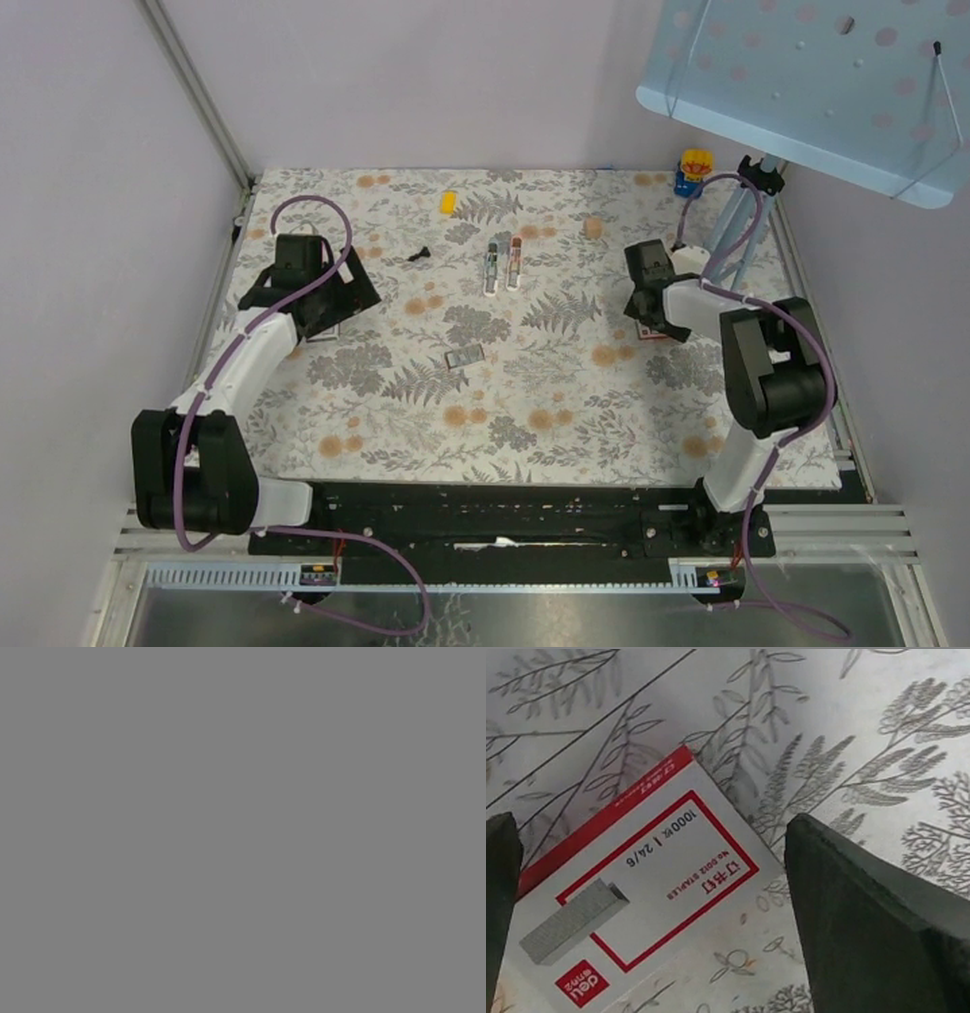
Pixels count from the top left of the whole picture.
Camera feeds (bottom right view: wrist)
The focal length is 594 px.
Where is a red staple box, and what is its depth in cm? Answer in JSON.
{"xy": [661, 898], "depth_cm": 15.5}
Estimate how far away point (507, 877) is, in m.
0.134
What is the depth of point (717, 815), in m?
0.154
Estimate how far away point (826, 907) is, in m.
0.114
